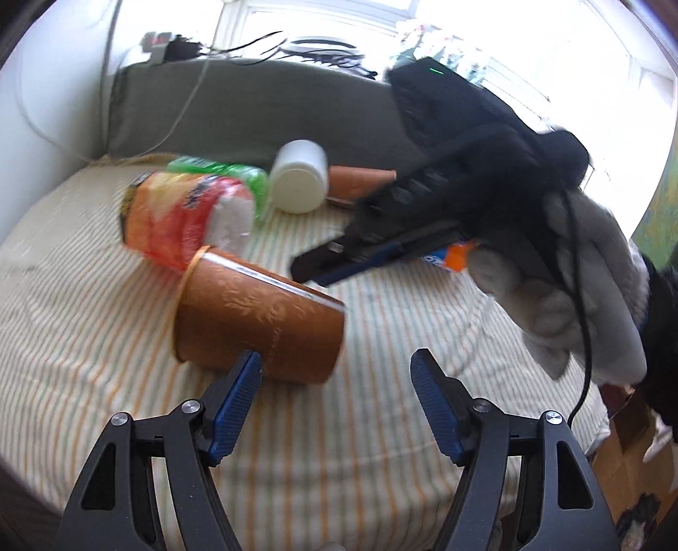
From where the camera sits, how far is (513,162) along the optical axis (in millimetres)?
80

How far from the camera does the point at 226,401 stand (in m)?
0.072

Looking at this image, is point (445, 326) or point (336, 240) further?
point (445, 326)

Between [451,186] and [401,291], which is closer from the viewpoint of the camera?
[451,186]

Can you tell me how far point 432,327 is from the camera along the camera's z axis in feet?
0.733

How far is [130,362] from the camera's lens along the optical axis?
126mm

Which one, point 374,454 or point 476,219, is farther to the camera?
point 374,454

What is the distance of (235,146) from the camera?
1.267 feet

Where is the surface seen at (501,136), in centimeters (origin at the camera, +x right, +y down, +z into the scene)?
(6.4, -5.6, 8.1)

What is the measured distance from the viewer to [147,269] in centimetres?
18.9

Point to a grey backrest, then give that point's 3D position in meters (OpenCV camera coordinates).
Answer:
[264,108], at (-0.119, -0.269, 0.356)

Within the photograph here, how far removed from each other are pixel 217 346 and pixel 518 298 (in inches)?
5.88

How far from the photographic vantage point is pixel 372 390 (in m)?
0.164

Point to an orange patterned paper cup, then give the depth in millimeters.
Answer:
(255,325), 118 millimeters

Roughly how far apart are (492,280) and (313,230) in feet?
0.708

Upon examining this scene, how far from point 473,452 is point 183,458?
7.5 centimetres

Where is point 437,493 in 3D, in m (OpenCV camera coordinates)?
(0.060, 0.129, 0.111)

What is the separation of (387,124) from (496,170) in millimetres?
373

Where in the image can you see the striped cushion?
(104, 351)

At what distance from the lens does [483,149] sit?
0.275 feet
